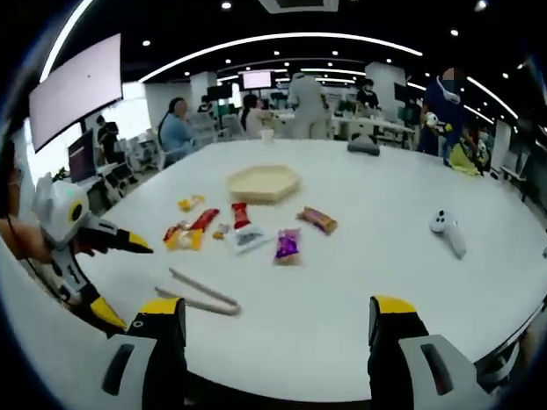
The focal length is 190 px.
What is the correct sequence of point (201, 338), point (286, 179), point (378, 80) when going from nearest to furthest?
point (201, 338)
point (286, 179)
point (378, 80)

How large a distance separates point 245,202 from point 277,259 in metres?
0.209

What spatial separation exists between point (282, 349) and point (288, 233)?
7.92 inches

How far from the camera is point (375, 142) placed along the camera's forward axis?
780 mm

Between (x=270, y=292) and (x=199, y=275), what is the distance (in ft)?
0.404

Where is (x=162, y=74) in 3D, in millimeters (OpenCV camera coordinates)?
(-3446, -4094, 3903)

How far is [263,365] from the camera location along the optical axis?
5.95 inches

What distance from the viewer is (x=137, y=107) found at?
372.7 cm

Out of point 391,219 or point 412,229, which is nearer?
point 412,229

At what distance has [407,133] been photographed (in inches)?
109.90

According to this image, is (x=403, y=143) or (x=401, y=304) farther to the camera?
(x=403, y=143)

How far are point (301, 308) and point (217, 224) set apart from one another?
259 mm

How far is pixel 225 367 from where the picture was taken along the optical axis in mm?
148

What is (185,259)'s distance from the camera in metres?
0.307

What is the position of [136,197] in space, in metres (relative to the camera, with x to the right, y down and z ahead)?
(-0.529, -0.037, 0.579)

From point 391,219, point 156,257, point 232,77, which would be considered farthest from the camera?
point 232,77

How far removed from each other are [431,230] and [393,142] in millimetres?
3951

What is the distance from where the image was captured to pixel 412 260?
257mm

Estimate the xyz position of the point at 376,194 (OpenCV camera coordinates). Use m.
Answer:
(0.291, -0.032, 0.468)

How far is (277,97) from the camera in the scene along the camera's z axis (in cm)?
475.2

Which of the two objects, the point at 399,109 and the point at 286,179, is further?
the point at 399,109

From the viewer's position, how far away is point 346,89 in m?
5.025

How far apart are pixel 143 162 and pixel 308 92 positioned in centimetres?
390.4
